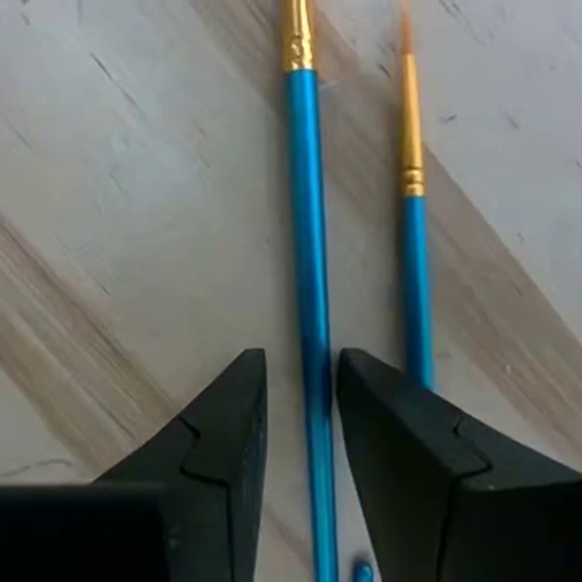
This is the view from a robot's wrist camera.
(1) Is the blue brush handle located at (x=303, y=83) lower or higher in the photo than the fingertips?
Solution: In the photo, the blue brush handle located at (x=303, y=83) appears higher than the fingertips.
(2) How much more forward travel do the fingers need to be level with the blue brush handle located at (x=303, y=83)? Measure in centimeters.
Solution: Estimated 1.2cm.
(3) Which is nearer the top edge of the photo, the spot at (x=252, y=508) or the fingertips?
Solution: The fingertips are nearer the top of the photo than the spot at (x=252, y=508).
